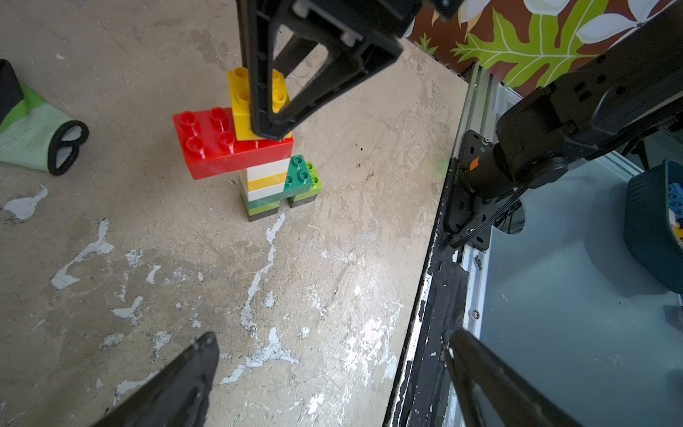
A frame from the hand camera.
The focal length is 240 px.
Q: For the yellow brick at (274,180), what's the left/right correction for the gripper?
A: 5.1 centimeters left
Q: Give the up/down error between the gripper's forward axis and the yellow brick at (274,180), measured in the wrist camera view.
A: 2.1 centimeters up
Q: how far in front of the tool tip is the yellow brick at (274,180), along the approach
A: 11.8 centimeters
